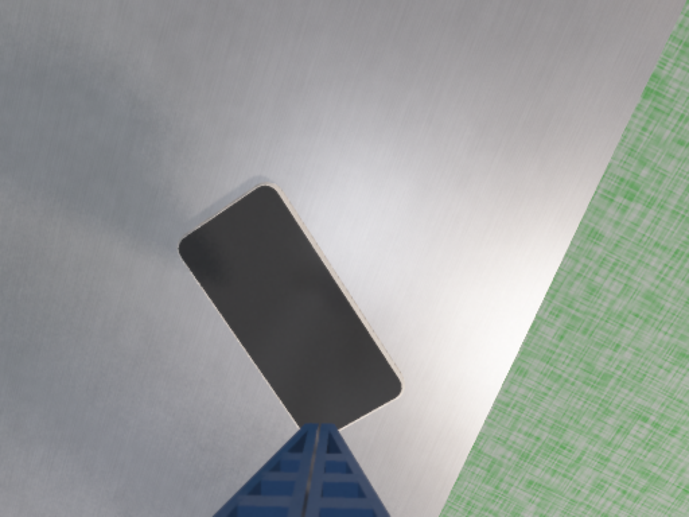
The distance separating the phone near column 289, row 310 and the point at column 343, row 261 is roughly 42 millimeters.
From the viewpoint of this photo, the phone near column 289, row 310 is 205 millimeters away.
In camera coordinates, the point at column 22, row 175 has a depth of 211 millimeters.
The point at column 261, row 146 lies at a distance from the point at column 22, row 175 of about 148 millimeters.
